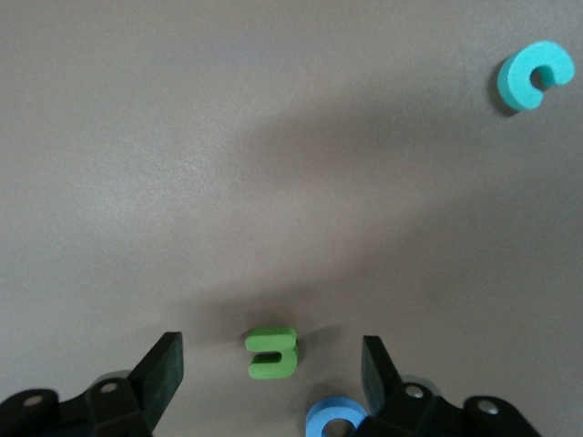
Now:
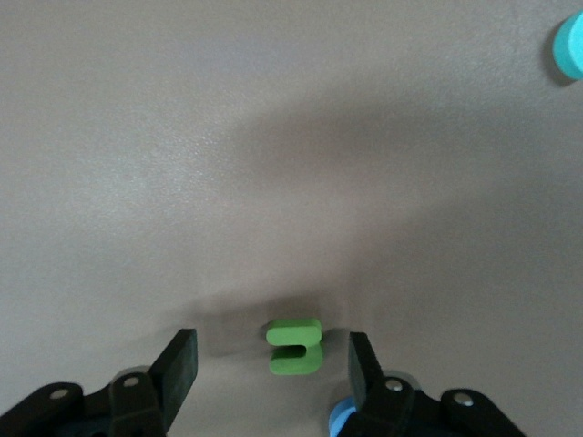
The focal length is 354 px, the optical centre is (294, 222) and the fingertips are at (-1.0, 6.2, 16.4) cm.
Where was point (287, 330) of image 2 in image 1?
[264, 338]
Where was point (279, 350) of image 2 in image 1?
[257, 355]
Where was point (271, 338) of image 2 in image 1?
[249, 345]
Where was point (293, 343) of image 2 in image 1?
[270, 350]
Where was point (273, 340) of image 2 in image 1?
[251, 347]
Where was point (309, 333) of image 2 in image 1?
[284, 341]
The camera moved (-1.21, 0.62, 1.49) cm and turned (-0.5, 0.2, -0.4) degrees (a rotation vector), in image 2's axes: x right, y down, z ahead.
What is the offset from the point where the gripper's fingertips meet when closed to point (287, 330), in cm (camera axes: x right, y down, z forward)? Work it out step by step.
Same point in image 1: (264, 338)
Lens distortion: small
Without the rotation = (264, 338) rotated by (0.5, -0.2, 0.4) degrees = (262, 334)
Shift in x = 262 - 287 = -25 px
Pixels from centre = 262 - 294 = -32 px
Depth = (focal length · move right - pixels from centre · move ahead) / shift = (354 · (-1.21) - (-32) · 1.49) / (-25) = (-428.34 - (-47.68)) / (-25) = -380.66 / (-25) = 15.2 cm
Right of the camera = (x - centre x) · depth / focal length = (287 - 294) · 15.2 / 354 = -0.3 cm
Down from the camera = (y - centre y) · depth / focal length = (330 - 222) · 15.2 / 354 = 4.6 cm
Offset = (right, down, depth) - fingertips = (-0.3, 4.6, 15.2) - (-1.0, 6.2, 16.4) = (0.7, -1.6, -1.2) cm
Would closing now pinch that exact spot? maybe
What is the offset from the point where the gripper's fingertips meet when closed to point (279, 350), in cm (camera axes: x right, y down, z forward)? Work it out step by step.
Same point in image 1: (257, 355)
Lens distortion: small
Without the rotation = (257, 355) rotated by (0.5, -0.2, 0.4) degrees = (255, 351)
Shift in x = 255 - 279 = -24 px
Pixels from centre = 255 - 294 = -39 px
Depth = (focal length · move right - pixels from centre · move ahead) / shift = (354 · (-1.21) - (-39) · 1.49) / (-24) = (-428.34 - (-58.11)) / (-24) = -370.23 / (-24) = 15.4 cm
Right of the camera = (x - centre x) · depth / focal length = (279 - 294) · 15.4 / 354 = -0.7 cm
Down from the camera = (y - centre y) · depth / focal length = (350 - 222) · 15.4 / 354 = 5.6 cm
Offset = (right, down, depth) - fingertips = (-0.7, 5.6, 15.4) - (-1.0, 6.2, 16.4) = (0.3, -0.6, -1.0) cm
Would closing now pinch that exact spot? yes
